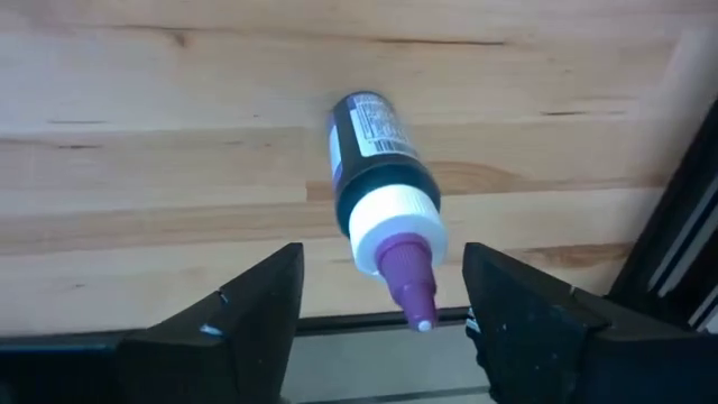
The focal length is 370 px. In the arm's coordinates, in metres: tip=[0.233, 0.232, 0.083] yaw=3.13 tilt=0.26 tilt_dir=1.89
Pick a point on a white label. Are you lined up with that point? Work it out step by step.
White label: pixel (383, 139)
Going straight down, the gripper lands at: (363, 136)
Gap right in the picture ≈ 0.001 m
Gap up in the picture ≈ 0.025 m
Picture right, in the arm's axes = (cos(yaw), sin(yaw)) = (cos(3.13), sin(3.13)) = (-1.000, 0.012)
Picture up, in the arm's axes = (-sin(yaw), cos(yaw)) = (-0.012, -1.000)
Move = gap right · picture right + gap up · picture up = 0.001 · (-1.000, 0.012) + 0.025 · (-0.012, -1.000) = (-0.001, -0.025) m
Goal = tip + move = (0.233, 0.232) + (-0.001, -0.025) = (0.232, 0.207) m
Length of the move = √((-0.001)² + (-0.025)²) = 0.025 m
Lined up (within 0.02 m)? 0.025 ≥ 0.02, so no
